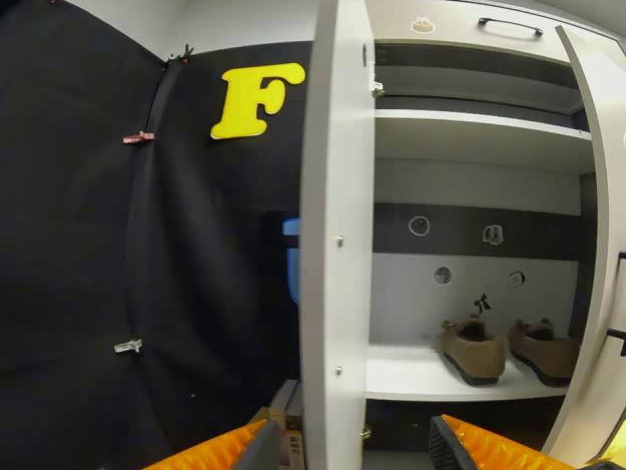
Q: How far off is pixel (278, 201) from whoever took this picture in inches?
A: 36.7 inches
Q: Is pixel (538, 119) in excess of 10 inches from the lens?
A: yes
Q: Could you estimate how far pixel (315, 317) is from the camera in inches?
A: 6.5 inches
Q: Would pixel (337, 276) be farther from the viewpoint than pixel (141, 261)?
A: no
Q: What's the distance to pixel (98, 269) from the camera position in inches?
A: 28.8 inches
